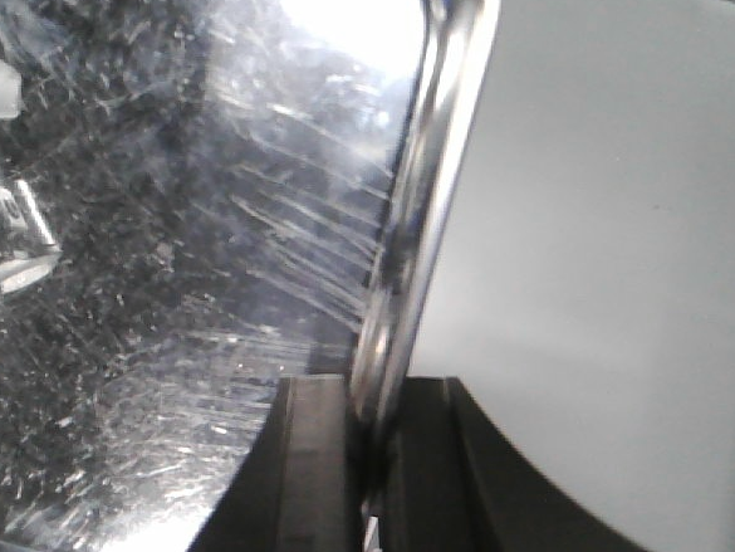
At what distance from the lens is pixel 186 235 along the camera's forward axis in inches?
6.04

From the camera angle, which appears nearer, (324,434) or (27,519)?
(324,434)

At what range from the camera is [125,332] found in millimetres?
157

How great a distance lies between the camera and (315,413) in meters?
0.10

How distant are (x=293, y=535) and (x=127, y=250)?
10.0 cm

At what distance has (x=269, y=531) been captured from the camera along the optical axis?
74 millimetres

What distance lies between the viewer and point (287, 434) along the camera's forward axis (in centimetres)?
9.6

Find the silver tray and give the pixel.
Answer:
(152,286)

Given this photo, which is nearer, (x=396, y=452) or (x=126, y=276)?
(x=396, y=452)

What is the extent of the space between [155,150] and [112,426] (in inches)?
2.76

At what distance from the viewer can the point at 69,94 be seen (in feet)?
0.49

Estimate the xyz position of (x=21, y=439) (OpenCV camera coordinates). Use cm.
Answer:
(-8.8, 4.1, 16.0)

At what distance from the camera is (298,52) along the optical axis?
14.6cm

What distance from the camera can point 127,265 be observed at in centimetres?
15.4

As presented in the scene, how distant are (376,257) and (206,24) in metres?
0.07

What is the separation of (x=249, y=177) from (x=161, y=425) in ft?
0.22

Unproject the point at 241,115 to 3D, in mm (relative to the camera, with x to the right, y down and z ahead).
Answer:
(-30, -39, 149)
